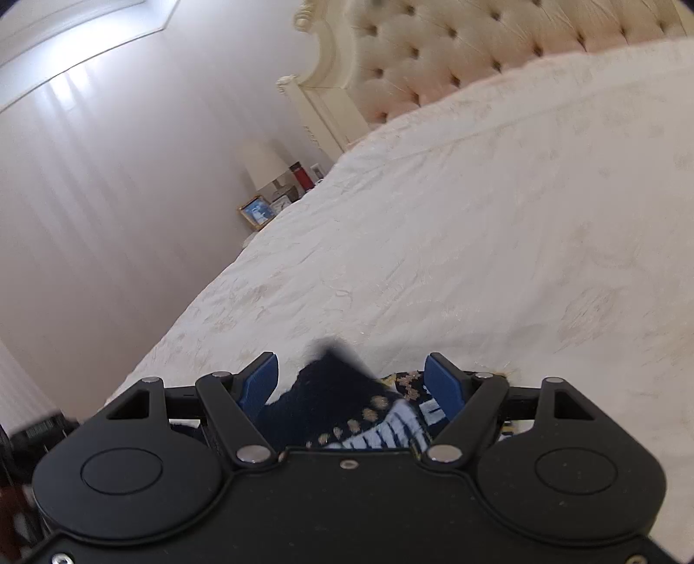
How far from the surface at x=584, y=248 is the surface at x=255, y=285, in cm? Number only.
55.0

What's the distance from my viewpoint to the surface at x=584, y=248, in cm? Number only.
23.9

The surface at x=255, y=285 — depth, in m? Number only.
0.614

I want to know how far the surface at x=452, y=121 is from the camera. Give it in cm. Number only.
62.9

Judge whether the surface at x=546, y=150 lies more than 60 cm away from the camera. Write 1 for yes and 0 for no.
0

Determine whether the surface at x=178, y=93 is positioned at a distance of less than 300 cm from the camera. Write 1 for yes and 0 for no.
1

